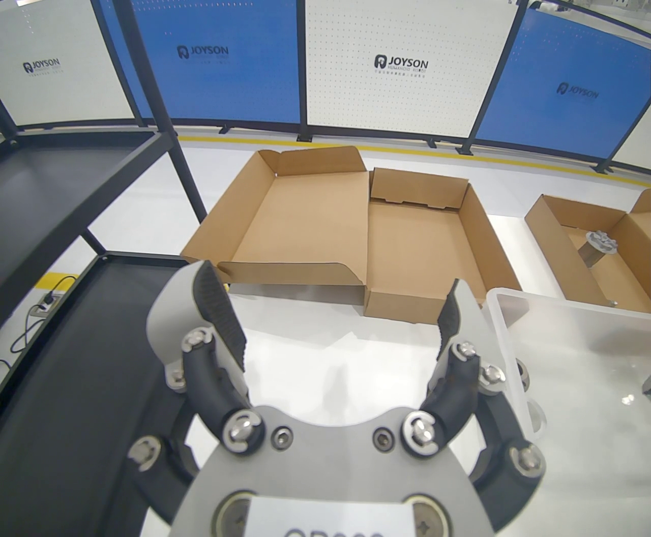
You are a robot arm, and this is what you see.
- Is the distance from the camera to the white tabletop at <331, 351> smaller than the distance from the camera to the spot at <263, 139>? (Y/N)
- Y
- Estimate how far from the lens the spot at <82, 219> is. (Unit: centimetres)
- 26.9 cm
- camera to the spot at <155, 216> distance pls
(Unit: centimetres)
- 130.8 cm
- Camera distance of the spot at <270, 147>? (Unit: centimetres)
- 194.3 cm
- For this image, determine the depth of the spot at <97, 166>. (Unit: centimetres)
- 34.0 cm
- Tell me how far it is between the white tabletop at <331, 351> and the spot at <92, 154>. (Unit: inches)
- 19.3 in
